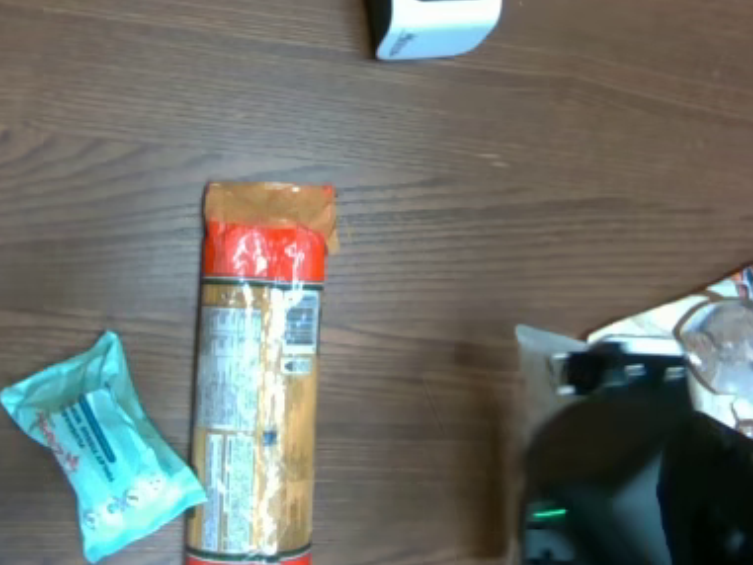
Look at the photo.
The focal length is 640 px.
(1) What direction, left or right, puts the gripper in line with the green packet? Tell me briefly.
Solution: Easy: left.
